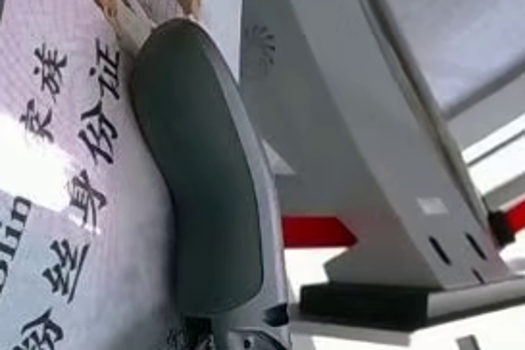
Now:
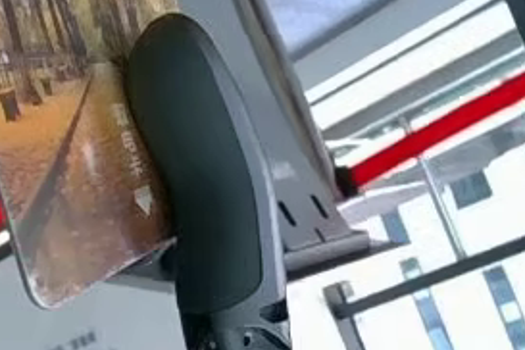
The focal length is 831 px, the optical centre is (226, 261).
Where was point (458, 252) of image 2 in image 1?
out of view
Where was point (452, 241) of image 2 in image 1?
out of view
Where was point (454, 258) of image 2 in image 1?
out of view
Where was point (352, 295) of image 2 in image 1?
out of view
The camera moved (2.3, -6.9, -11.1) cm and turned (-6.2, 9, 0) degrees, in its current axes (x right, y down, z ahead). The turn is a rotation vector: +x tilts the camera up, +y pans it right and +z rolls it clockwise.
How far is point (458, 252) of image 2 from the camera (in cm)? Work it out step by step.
In image 1: out of view, so can't triangulate
Depth by eye ≈ 393.1 cm
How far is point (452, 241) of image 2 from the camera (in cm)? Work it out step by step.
In image 1: out of view, so can't triangulate
Depth by eye ≈ 394.6 cm
